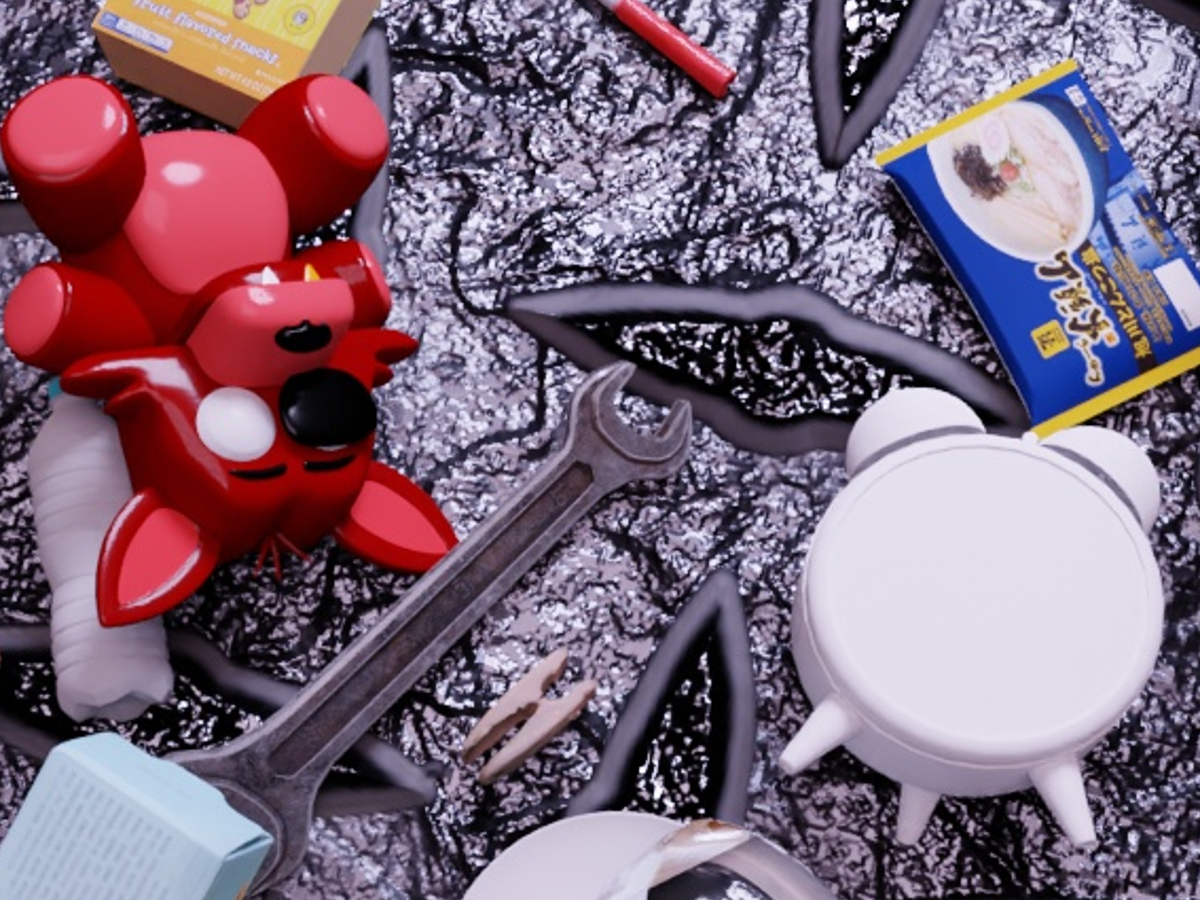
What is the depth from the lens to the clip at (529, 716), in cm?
73.9
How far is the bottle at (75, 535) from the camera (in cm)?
75.9
